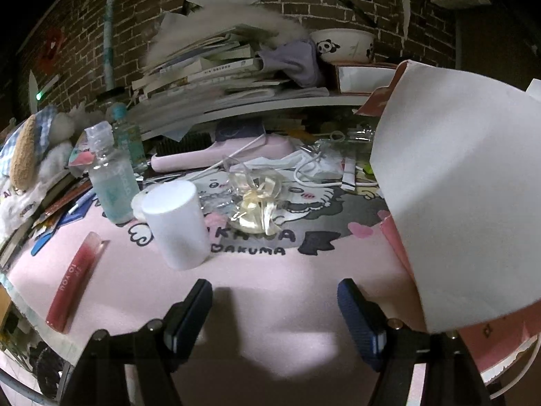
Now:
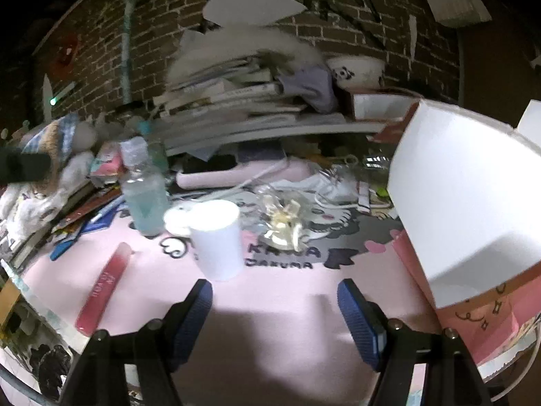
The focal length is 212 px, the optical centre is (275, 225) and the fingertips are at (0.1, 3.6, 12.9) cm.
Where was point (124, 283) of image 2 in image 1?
[92, 275]
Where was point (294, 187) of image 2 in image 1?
[271, 165]
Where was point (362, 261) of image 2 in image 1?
[343, 246]
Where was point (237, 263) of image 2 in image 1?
[201, 249]
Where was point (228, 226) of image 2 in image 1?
[182, 207]
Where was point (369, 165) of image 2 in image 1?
[354, 139]
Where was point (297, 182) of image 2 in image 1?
[276, 160]
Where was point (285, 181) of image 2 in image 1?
[263, 159]
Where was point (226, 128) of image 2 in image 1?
[201, 107]
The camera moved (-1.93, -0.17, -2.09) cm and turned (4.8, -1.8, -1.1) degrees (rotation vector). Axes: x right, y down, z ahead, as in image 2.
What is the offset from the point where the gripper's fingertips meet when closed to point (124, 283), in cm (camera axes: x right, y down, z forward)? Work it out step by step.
Match in image 1: (92, 275)
Lens distortion: too large to triangulate
Estimated depth ≈ 15.1 cm
Right of the camera ≈ -13.8 cm
Down from the camera ≈ 5.3 cm
Offset = (right, down, depth) - fingertips = (-13.8, 5.3, 15.1) - (0.1, 3.6, 12.9) = (-13.9, 1.7, 2.2) cm
Between the fingers? no
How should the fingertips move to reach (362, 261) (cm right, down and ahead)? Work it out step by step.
Match in image 1: (343, 246)
Lens distortion: too large to triangulate
Estimated depth ≈ 17.5 cm
Right of the camera ≈ 7.7 cm
Down from the camera ≈ 3.2 cm
Offset = (right, down, depth) - fingertips = (7.7, 3.2, 17.5) - (0.1, 3.6, 12.9) = (7.6, -0.4, 4.6) cm
Between the fingers? no
